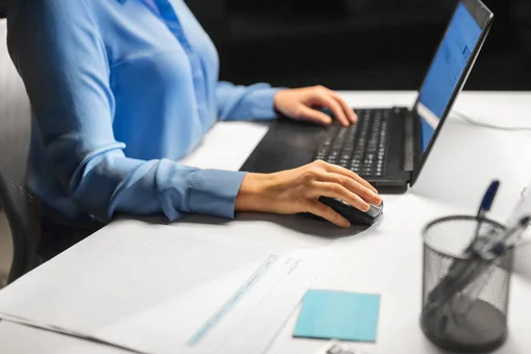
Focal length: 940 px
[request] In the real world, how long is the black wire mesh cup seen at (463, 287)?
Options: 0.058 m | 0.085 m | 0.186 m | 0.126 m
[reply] 0.126 m
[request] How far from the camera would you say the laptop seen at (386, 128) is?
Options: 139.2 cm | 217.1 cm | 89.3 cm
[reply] 139.2 cm
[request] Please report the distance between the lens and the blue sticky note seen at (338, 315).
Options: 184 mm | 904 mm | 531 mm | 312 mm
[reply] 904 mm
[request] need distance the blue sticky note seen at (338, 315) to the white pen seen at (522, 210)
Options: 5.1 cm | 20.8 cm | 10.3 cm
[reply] 20.8 cm
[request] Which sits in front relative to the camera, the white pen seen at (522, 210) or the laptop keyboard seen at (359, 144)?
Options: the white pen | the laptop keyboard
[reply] the white pen
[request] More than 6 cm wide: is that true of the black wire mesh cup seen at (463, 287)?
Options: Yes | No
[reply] Yes
